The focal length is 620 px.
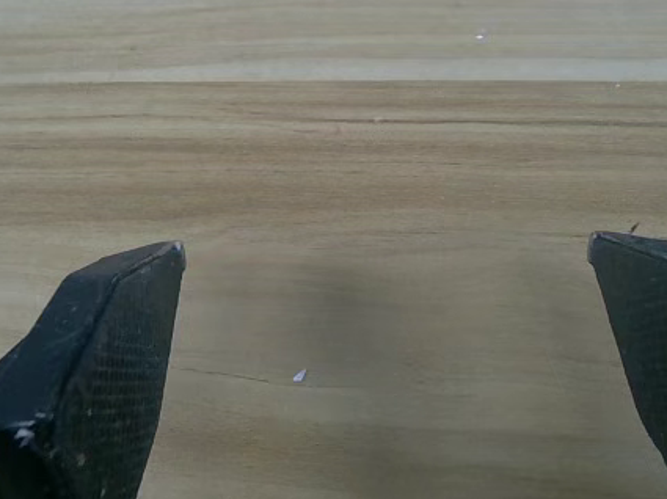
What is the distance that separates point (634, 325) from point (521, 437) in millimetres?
44

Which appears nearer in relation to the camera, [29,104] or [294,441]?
[294,441]

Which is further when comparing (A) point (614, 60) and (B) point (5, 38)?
(B) point (5, 38)

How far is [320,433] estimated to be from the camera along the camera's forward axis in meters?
0.133

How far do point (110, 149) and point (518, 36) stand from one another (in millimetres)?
139

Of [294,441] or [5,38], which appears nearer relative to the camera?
[294,441]

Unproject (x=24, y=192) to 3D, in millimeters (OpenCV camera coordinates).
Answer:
(-97, -18, 195)

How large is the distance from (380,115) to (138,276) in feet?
0.400

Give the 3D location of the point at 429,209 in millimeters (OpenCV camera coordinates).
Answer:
(25, -11, 164)

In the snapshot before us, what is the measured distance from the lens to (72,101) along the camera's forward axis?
219 mm

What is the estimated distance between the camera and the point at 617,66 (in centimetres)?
18.4

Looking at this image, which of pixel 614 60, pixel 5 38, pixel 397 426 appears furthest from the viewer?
pixel 5 38

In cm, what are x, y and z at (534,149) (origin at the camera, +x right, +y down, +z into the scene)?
(5.6, -2.7, 16.9)

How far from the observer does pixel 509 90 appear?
7.28 inches

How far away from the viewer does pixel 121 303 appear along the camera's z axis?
0.076 meters

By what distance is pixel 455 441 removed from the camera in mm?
126

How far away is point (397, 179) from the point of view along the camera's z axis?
17.2cm

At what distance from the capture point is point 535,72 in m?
0.188

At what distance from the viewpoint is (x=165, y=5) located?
0.820 feet

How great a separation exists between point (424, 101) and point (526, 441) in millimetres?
107

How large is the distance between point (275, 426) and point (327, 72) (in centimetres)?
11.9

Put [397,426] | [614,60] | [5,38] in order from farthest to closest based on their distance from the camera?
[5,38] → [614,60] → [397,426]

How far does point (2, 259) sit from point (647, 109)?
189 millimetres
